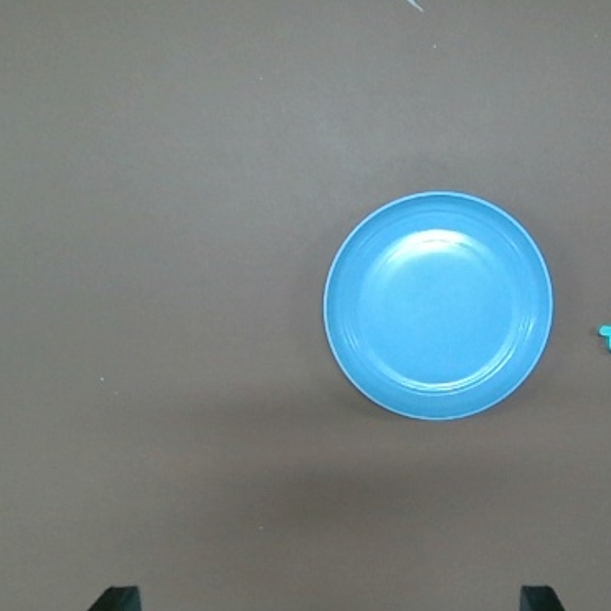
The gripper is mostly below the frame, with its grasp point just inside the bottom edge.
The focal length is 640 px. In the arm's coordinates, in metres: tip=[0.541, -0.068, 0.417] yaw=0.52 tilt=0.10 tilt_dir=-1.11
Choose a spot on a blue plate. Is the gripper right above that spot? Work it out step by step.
Blue plate: at (440, 286)
Going straight down, the gripper lands at: (364, 340)
Gap right in the image ≈ 0.068 m
Gap up in the image ≈ 0.045 m
Image right, in the arm's axes = (cos(yaw), sin(yaw)) = (cos(0.52), sin(0.52)) = (0.868, 0.497)
Image up, in the arm's axes = (-sin(yaw), cos(yaw)) = (-0.497, 0.868)
Move = gap right * image right + gap up * image up = 0.068 * (0.868, 0.497) + 0.045 * (-0.497, 0.868) = (0.037, 0.073) m
Goal = tip + move = (0.541, -0.068) + (0.037, 0.073) = (0.578, 0.005) m
Distance to move = sqrt(0.037^2 + 0.073^2) = 0.082 m
Lined up (within 0.02 m)? 0.082 >= 0.02, so no
